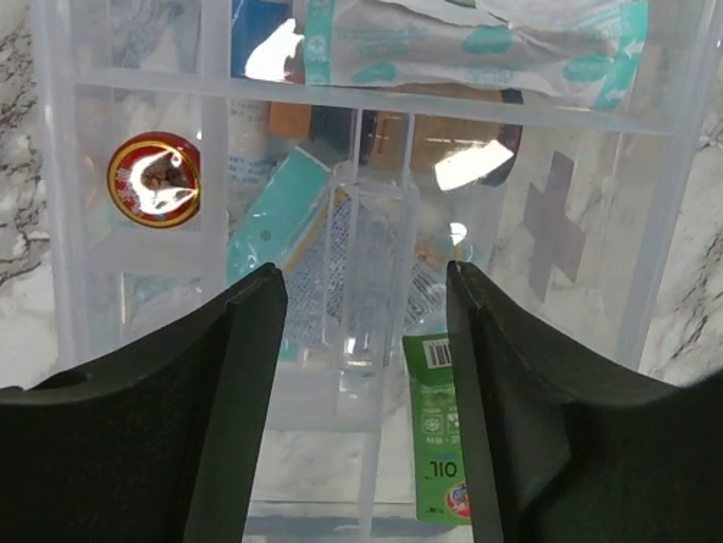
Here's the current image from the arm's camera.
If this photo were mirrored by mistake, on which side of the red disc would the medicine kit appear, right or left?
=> left
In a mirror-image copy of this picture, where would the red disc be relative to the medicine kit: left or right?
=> right
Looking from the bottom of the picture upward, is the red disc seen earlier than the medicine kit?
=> yes
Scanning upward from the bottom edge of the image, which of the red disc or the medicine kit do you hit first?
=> the red disc
